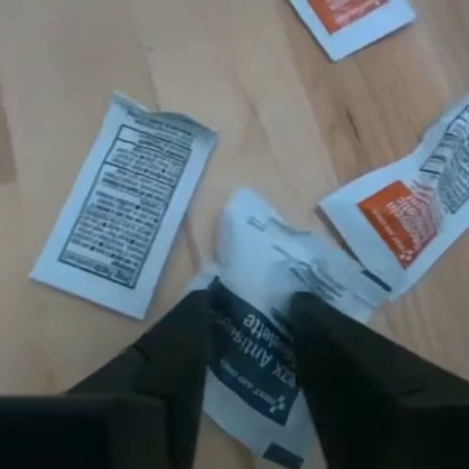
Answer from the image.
> How would you describe where the white antiseptic towelette packet near <347, 24> is, relative to the fingers, on all three gripper axes (cm)? No need to be exact. Leave out the unit. Use signs: + is right and up and forward.
(+2, +7, +0)
